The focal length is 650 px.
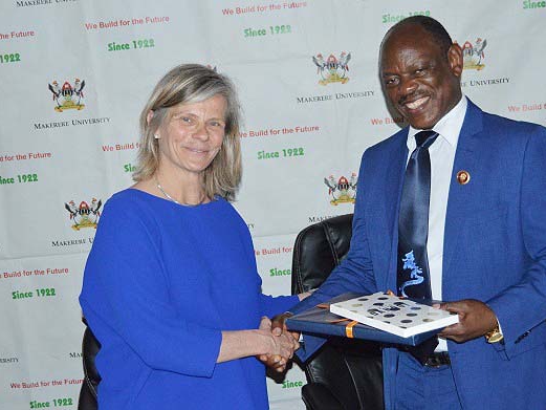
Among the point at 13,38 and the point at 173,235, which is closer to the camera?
the point at 173,235

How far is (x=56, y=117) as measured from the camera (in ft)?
12.7

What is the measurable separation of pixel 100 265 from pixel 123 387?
17.1 inches

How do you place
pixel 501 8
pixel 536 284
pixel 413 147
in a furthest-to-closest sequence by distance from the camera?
pixel 501 8
pixel 413 147
pixel 536 284

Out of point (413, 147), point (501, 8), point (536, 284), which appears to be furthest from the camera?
point (501, 8)

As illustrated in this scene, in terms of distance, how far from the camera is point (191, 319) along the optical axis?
7.47ft

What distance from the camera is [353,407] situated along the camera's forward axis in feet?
9.72

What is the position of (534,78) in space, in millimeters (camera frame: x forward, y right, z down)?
(3628, 1463, -708)

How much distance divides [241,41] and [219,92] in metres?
1.39

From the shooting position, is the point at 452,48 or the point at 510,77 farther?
the point at 510,77

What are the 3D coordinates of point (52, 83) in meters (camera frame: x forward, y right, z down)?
(3.84, -1.28, -0.71)

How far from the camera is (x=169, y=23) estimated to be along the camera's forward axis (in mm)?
3729

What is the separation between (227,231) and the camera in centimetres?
255

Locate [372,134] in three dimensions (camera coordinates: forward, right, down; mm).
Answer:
(3765, 574, -405)

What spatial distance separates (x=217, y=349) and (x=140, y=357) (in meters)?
0.26

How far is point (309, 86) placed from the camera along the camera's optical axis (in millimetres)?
3729

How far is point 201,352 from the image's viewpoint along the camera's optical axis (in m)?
2.20

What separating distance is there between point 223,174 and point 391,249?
0.77 metres

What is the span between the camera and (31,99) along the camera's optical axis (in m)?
3.87

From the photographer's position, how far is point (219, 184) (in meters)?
2.71

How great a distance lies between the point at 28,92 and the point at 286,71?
1517 mm

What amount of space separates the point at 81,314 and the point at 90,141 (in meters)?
1.04
